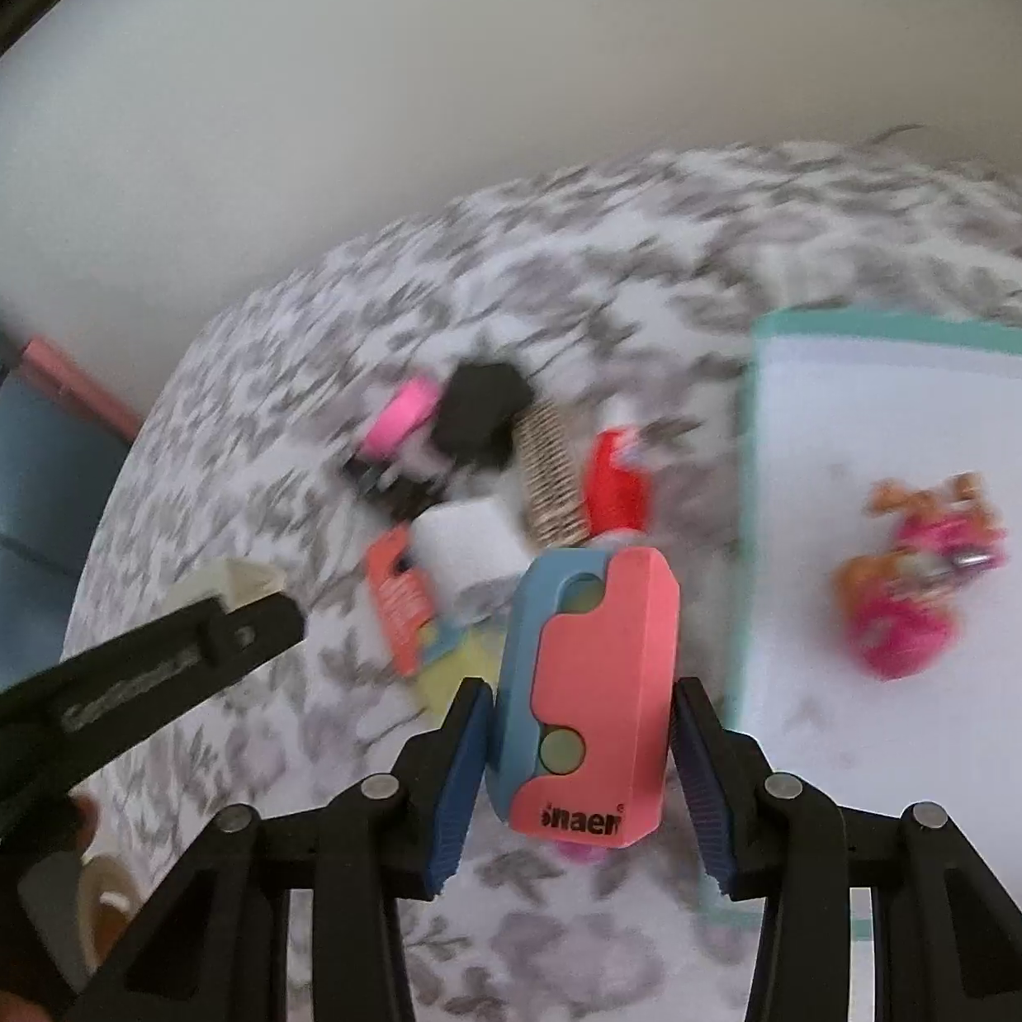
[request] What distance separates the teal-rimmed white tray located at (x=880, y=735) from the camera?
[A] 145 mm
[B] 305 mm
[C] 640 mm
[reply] [A]
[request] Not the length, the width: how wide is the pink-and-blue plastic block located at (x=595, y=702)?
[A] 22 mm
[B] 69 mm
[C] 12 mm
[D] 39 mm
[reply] [D]
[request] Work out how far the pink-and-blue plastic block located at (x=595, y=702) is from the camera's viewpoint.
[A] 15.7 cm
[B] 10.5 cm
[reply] [B]
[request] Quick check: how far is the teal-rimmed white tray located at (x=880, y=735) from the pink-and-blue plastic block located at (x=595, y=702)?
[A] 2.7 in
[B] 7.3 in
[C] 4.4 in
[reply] [C]
